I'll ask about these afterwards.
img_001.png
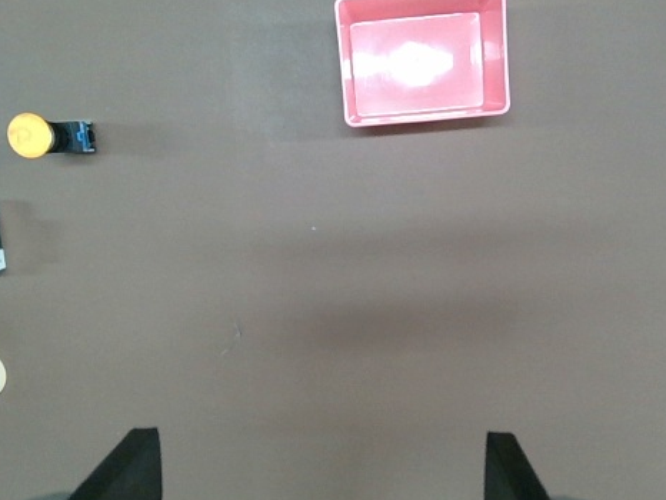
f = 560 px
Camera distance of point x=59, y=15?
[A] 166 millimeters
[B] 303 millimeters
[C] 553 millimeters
[C] 553 millimeters
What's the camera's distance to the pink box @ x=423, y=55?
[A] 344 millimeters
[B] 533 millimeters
[B] 533 millimeters
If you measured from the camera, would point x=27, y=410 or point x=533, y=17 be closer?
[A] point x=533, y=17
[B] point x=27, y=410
[A] point x=533, y=17
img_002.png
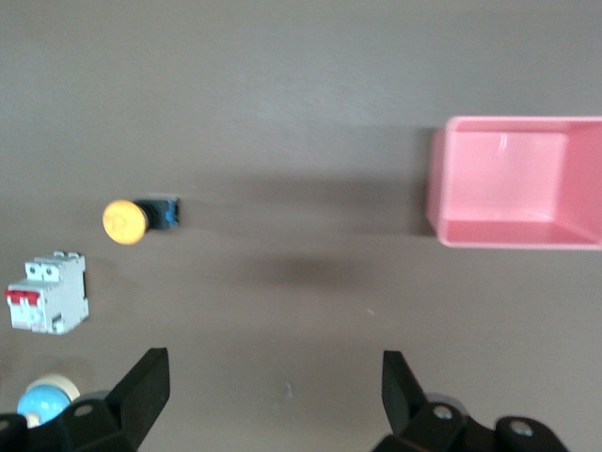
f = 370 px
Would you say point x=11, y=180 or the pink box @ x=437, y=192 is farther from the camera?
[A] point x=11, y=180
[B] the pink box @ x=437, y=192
[A] point x=11, y=180
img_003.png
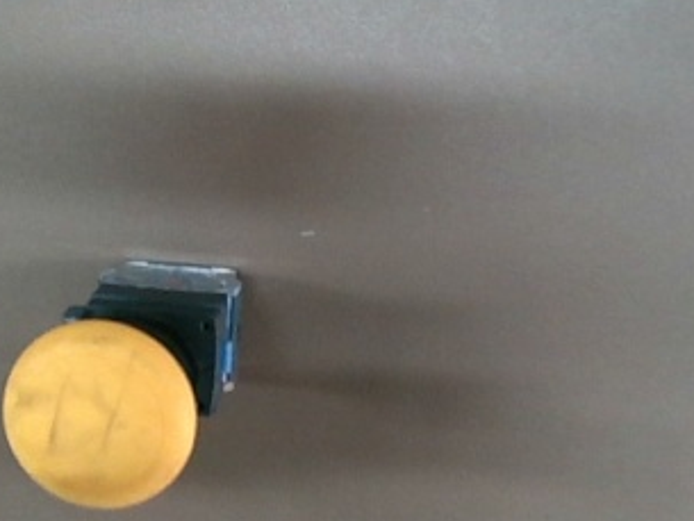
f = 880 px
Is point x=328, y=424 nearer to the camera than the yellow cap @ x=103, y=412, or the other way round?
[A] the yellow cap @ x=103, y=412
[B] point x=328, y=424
[A] the yellow cap @ x=103, y=412
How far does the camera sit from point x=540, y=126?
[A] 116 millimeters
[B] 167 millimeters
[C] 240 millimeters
[C] 240 millimeters
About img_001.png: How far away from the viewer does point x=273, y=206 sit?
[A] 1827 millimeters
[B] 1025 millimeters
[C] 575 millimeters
[C] 575 millimeters
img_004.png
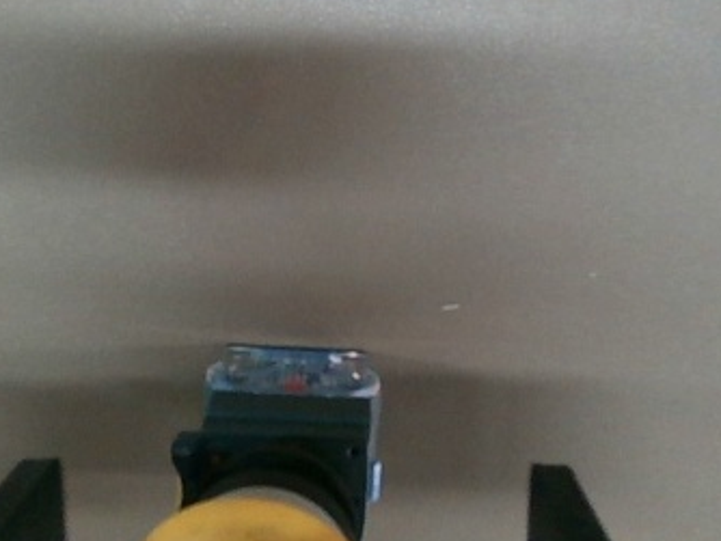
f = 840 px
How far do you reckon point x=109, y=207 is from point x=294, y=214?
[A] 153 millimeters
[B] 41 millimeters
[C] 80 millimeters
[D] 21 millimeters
[B] 41 millimeters
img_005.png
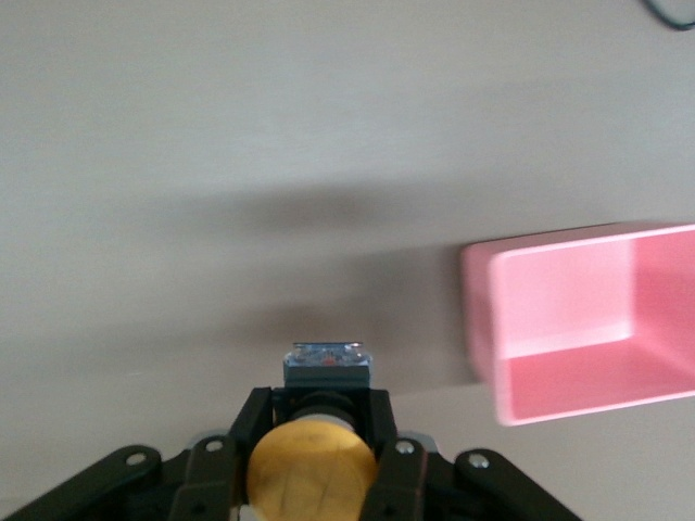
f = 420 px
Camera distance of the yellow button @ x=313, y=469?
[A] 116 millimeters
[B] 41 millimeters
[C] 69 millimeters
[A] 116 millimeters
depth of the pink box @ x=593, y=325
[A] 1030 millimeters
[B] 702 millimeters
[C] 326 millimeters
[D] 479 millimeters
[C] 326 millimeters
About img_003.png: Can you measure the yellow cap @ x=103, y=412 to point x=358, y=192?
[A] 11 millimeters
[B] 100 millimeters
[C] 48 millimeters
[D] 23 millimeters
[B] 100 millimeters
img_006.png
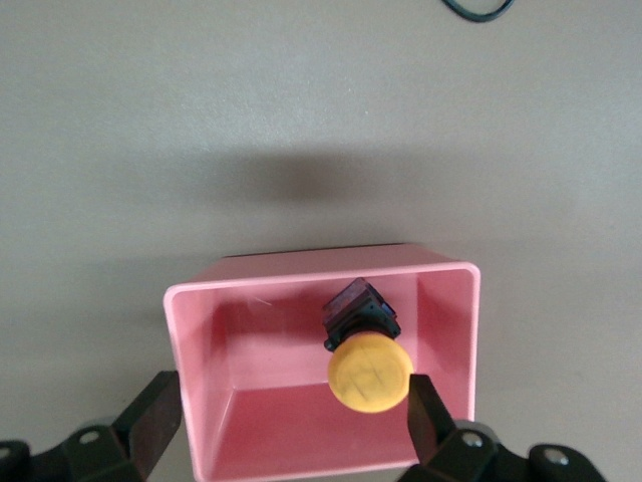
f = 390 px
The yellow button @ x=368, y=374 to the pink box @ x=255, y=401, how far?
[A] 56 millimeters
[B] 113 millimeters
[B] 113 millimeters
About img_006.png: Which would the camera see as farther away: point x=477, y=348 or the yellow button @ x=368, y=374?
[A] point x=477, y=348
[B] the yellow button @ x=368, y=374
[A] point x=477, y=348
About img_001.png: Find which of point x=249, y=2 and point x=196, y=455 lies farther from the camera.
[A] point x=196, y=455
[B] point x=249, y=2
[A] point x=196, y=455
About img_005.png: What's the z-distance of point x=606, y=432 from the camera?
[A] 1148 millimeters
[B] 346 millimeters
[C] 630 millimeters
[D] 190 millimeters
[B] 346 millimeters
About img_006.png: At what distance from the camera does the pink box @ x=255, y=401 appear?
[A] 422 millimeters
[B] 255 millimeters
[B] 255 millimeters
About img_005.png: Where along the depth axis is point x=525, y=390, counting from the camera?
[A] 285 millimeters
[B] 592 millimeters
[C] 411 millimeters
[A] 285 millimeters
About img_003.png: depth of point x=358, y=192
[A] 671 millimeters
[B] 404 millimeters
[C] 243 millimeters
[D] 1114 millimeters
[C] 243 millimeters
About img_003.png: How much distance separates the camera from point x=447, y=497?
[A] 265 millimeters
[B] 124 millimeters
[A] 265 millimeters
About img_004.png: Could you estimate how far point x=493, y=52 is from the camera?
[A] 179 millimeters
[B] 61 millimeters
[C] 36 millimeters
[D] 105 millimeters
[A] 179 millimeters
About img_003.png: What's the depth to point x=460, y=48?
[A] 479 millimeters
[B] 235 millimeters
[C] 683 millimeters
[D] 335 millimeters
[B] 235 millimeters
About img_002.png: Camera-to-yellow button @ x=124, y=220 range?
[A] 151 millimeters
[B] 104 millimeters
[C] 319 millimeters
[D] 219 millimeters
[C] 319 millimeters
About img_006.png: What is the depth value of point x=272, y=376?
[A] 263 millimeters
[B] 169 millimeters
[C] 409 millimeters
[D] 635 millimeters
[A] 263 millimeters
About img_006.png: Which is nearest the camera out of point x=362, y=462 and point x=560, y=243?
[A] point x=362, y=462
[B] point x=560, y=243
[A] point x=362, y=462
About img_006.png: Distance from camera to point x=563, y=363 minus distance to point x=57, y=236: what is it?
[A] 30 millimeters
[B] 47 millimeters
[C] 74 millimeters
[B] 47 millimeters
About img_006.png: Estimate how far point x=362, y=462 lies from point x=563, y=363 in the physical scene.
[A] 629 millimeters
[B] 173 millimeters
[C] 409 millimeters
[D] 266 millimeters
[B] 173 millimeters
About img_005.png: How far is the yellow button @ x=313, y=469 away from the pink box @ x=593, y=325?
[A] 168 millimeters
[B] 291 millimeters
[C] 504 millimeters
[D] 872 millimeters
[B] 291 millimeters
